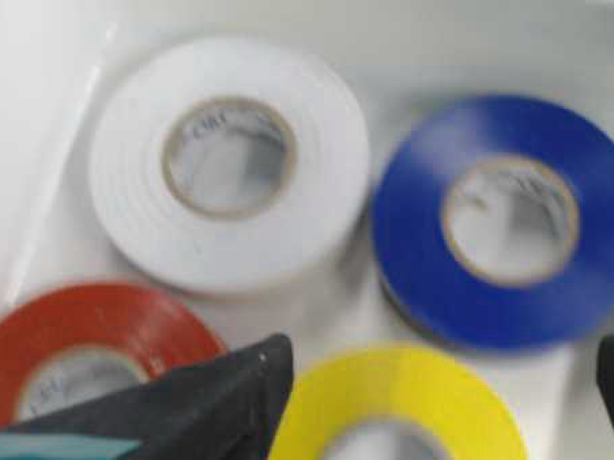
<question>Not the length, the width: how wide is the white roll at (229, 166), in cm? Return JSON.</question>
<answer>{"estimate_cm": 7.6}</answer>
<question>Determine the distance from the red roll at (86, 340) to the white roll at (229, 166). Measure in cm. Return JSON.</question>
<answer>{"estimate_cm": 6.4}</answer>
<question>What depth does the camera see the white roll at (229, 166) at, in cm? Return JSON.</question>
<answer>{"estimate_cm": 24.9}</answer>
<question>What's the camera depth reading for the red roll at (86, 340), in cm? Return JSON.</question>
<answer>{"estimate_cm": 22.4}</answer>
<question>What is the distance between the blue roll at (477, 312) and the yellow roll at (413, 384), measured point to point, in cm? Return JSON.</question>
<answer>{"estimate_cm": 2.5}</answer>
